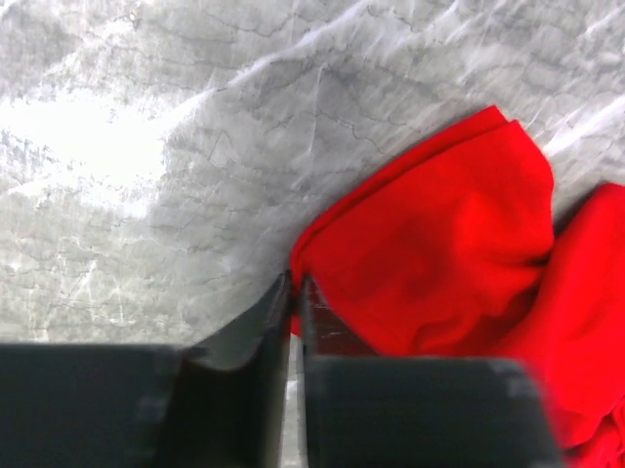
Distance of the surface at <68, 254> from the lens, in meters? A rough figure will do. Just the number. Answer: 0.13
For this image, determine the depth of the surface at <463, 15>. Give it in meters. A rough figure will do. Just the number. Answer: 0.12
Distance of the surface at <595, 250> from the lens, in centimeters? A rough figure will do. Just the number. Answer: 15
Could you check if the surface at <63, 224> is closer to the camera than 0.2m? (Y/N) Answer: Y.
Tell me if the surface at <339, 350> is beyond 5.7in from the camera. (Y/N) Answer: N.
